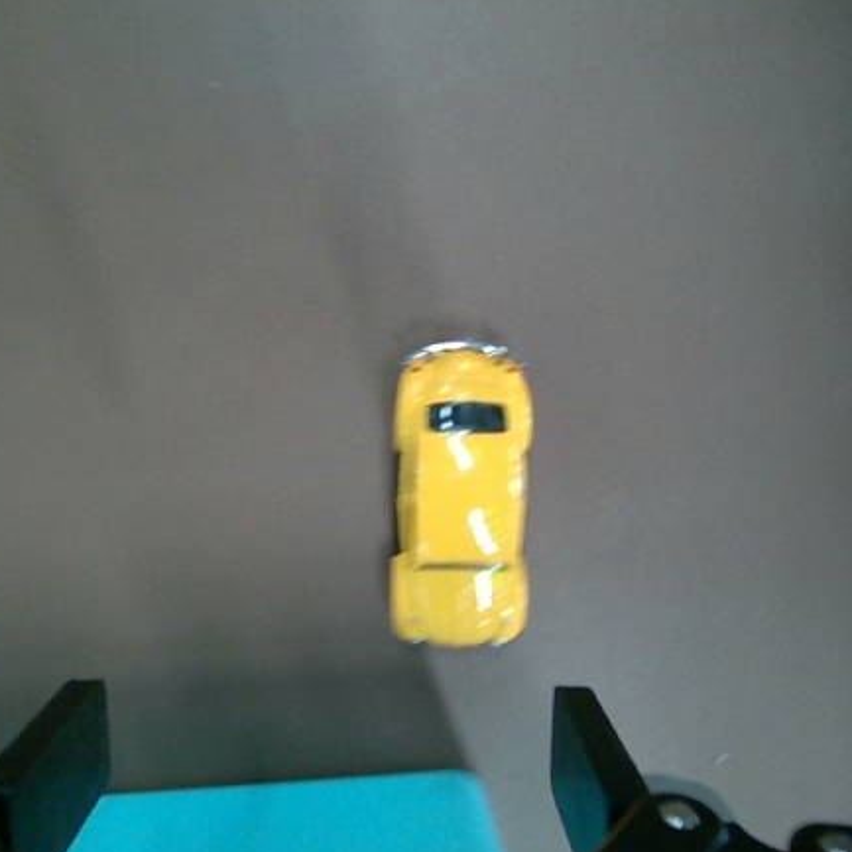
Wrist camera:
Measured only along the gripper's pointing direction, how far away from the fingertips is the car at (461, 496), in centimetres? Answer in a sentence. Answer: The gripper's remaining advance to be level with the car at (461, 496) is 9.6 centimeters.
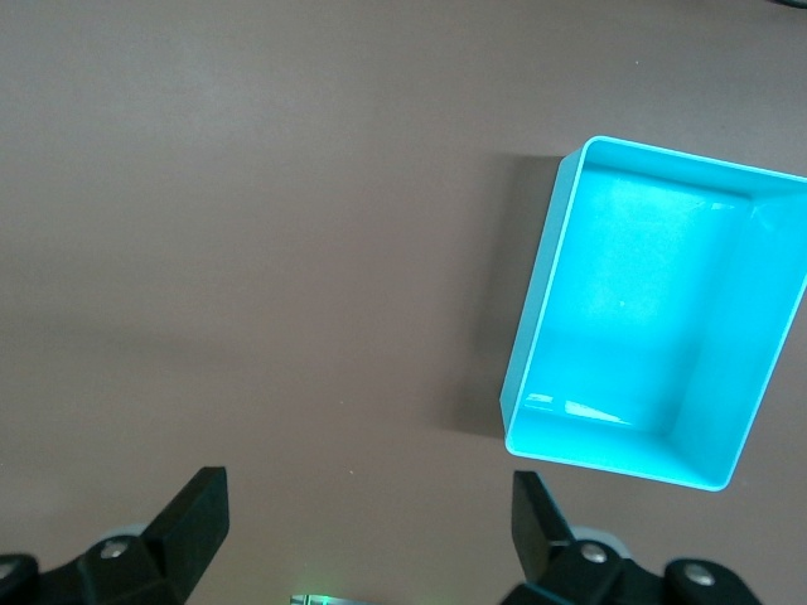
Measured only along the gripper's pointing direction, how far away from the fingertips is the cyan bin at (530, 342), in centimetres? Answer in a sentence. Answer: The gripper's remaining advance to be level with the cyan bin at (530, 342) is 32.9 centimeters.
